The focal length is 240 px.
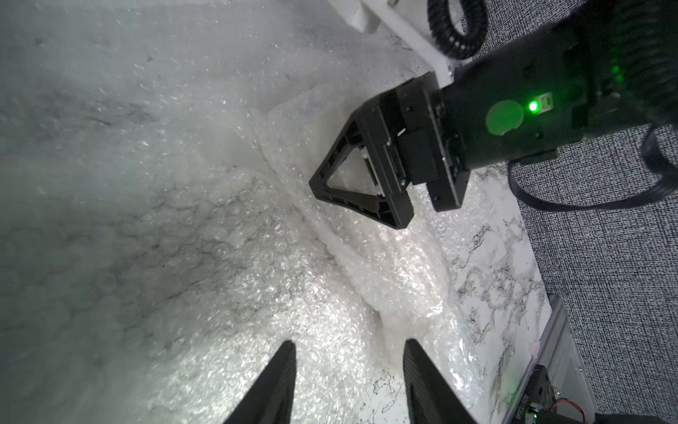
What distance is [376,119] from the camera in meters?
0.121

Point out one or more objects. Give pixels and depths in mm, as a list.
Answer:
- marble table (492, 257): 366 mm

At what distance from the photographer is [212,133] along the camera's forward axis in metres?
0.163

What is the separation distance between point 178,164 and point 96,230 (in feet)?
0.168

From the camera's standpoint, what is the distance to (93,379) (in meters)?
0.111

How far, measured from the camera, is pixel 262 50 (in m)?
0.199

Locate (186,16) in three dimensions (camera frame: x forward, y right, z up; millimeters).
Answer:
(169, -114, 132)

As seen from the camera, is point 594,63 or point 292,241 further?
point 292,241

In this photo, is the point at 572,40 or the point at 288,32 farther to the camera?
the point at 288,32

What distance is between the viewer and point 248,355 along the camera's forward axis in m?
0.149

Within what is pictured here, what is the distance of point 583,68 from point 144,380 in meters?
0.235

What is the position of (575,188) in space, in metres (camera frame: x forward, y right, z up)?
(0.462, 0.446, 0.051)

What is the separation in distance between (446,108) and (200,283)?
0.165 meters

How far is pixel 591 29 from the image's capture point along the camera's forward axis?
8.6 cm

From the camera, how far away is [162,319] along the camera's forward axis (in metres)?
0.129

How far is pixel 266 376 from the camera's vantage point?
0.238ft

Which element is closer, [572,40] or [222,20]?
[572,40]

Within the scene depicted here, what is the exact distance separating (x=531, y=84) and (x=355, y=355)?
0.644ft
